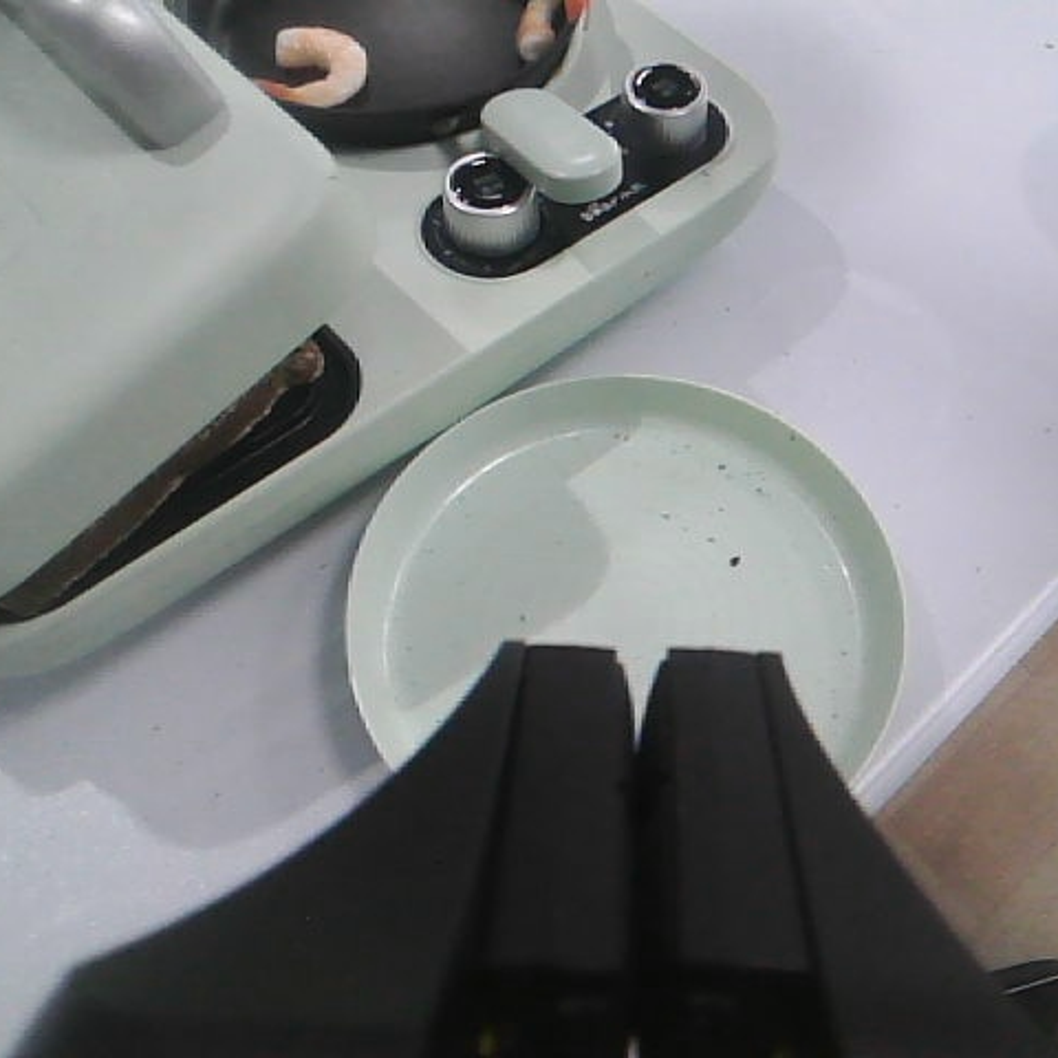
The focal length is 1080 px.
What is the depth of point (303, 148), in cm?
29.0
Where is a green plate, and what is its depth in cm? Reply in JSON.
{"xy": [638, 516], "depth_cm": 39.2}
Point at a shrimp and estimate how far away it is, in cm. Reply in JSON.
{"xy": [300, 45], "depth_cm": 43.0}
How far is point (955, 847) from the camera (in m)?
1.10
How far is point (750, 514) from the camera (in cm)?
39.5
